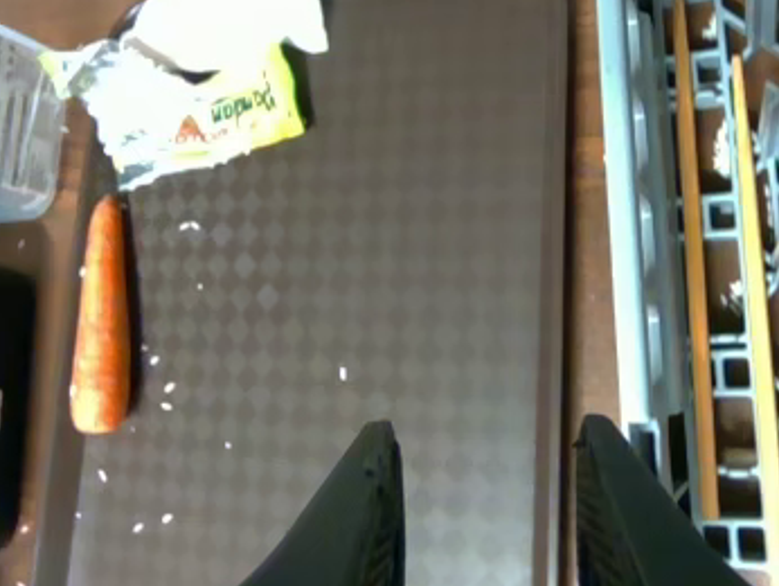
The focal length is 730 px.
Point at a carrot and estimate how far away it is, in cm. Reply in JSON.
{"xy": [102, 336], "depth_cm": 40.4}
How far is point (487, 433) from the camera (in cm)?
34.6
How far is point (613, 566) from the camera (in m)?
0.071
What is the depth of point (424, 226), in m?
0.376
